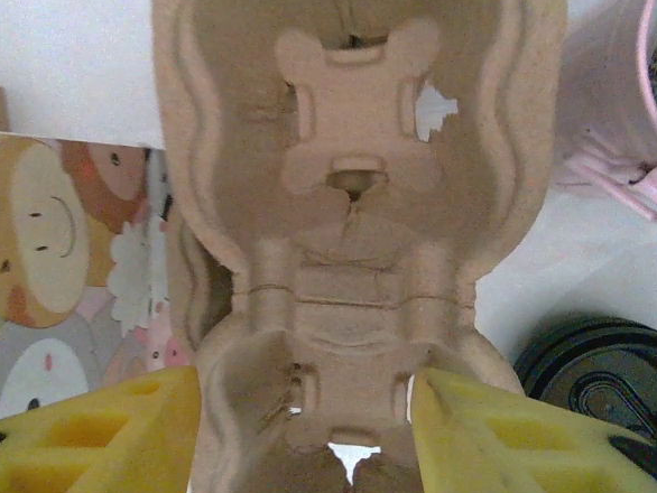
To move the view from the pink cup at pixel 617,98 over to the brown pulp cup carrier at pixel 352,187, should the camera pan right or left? left
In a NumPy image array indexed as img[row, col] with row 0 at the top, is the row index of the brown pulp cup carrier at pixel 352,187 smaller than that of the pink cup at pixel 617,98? no
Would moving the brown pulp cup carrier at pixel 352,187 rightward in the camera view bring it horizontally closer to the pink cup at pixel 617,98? yes
